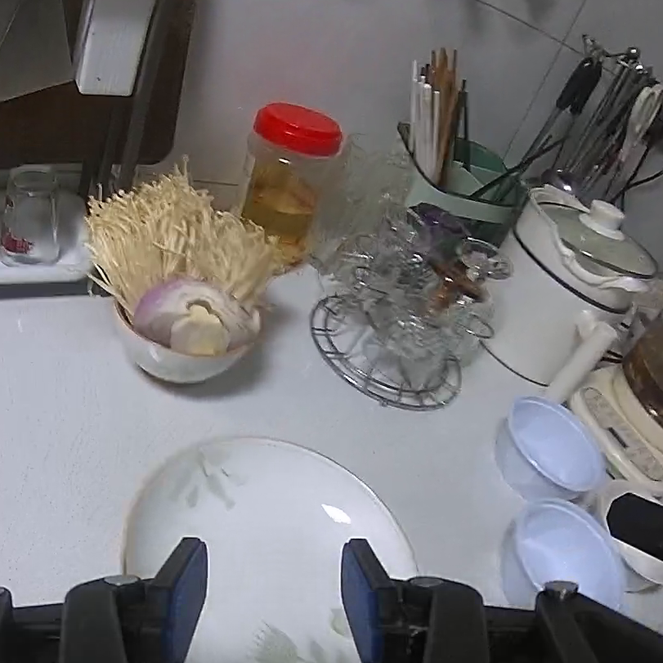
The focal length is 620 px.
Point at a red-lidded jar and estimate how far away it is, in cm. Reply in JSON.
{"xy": [294, 146], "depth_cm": 56.2}
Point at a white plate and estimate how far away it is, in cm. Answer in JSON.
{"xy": [271, 508], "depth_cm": 41.8}
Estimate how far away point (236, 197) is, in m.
0.626
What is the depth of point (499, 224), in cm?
70.3
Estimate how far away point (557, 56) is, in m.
0.644
